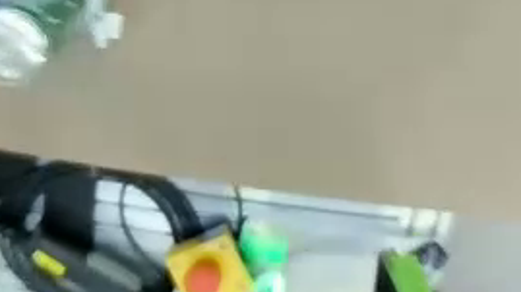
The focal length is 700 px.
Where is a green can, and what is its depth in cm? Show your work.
Pixel: (16, 35)
Endpoints: (2, 1), (52, 51)
Size in pixels = sqrt((52 - 2)^2 + (51 - 1)^2) = 71 px
True size ≈ 4.4 cm
Distance from the camera = focal length * true size / size in pixels = 700 * 4.4 / 71 = 43.4 cm
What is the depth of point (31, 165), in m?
0.766
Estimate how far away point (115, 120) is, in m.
0.594
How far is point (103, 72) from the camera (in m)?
0.581
